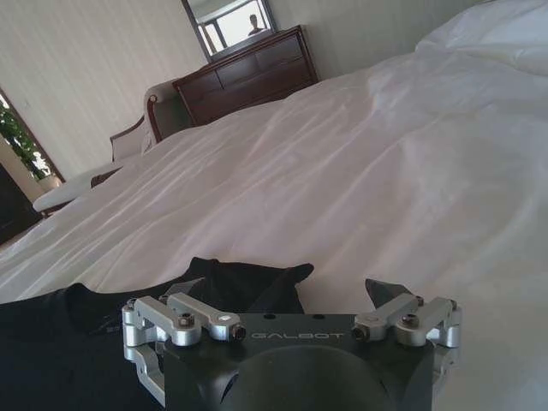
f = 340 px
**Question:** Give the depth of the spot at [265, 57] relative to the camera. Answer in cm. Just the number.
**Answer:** 264

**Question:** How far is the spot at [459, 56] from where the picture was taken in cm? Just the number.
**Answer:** 73

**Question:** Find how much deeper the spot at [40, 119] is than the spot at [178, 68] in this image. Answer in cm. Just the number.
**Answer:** 49

